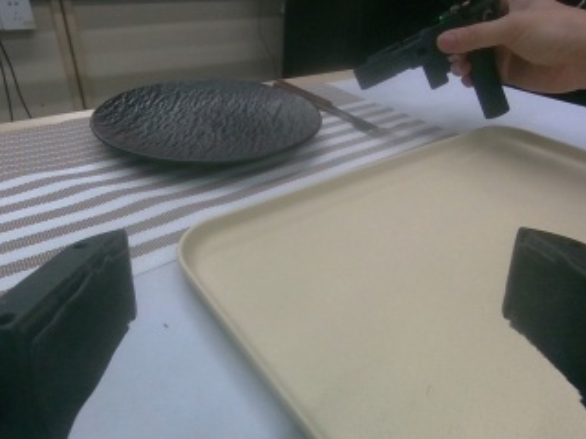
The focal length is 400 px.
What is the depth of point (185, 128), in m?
0.376
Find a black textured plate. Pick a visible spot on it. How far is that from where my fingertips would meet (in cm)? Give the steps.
Where the fingertips would meet: pixel (312, 246), depth ≈ 11.4 cm
Black textured plate: pixel (185, 121), depth ≈ 38.9 cm
Ahead = object depth - fingertip depth = 38.9 - 11.4 = 27.5 cm
Right of the fingertips ≈ -10.0 cm
Down from the fingertips ≈ -10.4 cm
Straight-line distance = √(ahead² + right² + down²) = √(27.5² + (-10.0)² + (-10.4)²) = 31.1 cm
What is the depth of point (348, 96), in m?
0.515
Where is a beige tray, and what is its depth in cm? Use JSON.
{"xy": [347, 275], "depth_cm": 22.6}
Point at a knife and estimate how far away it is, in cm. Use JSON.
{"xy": [370, 127], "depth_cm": 42.5}
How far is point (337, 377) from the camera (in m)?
0.172
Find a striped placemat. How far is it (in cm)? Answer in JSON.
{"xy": [28, 189], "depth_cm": 28.9}
